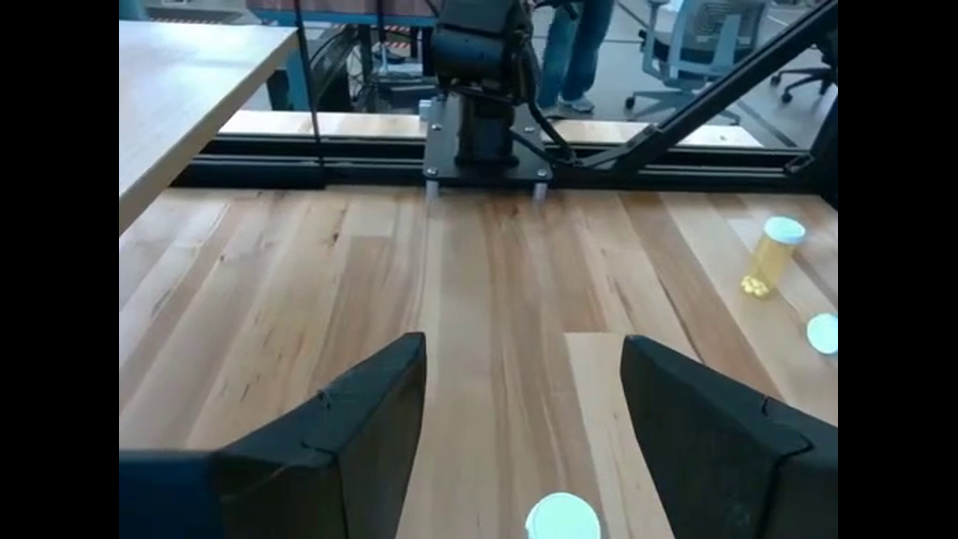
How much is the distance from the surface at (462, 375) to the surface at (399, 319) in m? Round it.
Roughly 0.07 m.
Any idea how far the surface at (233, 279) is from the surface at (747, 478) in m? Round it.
Roughly 0.38 m.
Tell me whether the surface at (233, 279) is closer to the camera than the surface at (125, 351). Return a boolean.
False
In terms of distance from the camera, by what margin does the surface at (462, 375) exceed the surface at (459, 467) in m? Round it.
Roughly 0.05 m.
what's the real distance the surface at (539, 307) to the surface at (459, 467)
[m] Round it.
Roughly 0.14 m.
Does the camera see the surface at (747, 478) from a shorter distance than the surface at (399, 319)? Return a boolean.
True
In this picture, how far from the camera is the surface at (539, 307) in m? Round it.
Roughly 0.36 m.
